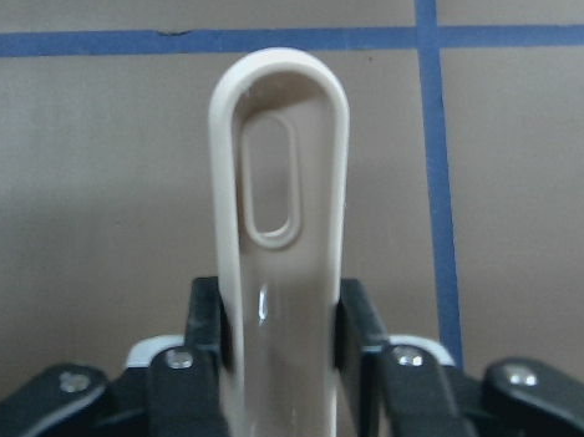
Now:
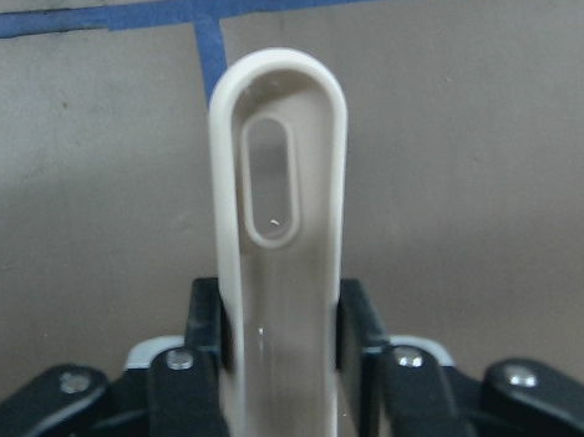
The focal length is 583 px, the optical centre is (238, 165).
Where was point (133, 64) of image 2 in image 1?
out of view
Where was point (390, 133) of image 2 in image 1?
[29, 190]
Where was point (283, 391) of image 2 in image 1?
moved
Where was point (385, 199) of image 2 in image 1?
[16, 257]
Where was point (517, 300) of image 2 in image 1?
hidden
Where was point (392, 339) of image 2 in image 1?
on the gripper
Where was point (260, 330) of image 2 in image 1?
moved
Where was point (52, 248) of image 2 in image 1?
out of view
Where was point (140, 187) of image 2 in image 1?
out of view
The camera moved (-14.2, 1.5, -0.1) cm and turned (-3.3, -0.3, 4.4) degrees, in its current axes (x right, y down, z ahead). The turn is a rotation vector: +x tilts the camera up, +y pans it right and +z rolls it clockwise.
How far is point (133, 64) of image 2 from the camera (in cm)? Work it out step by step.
In image 1: out of view, so can't triangulate
Estimated depth ≈ 22.2 cm
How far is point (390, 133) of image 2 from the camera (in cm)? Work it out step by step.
In image 1: (29, 190)
Lens distortion: small
Corrected for the turn = (29, 190) rotated by (3.3, 0.3, -4.4) degrees = (34, 172)
Parallax in x = 34 − 390 = -356 px
Pixels from centre = 34 − 238 = -204 px
Depth = (focal length × move right − pixels from centre × move ahead) ÷ parallax = (583 × (-14.2) − (-204) × (-0.1)) ÷ (-356) = (-8278.6 − 20.4) ÷ (-356) = -8299 ÷ (-356) = 23.3 cm
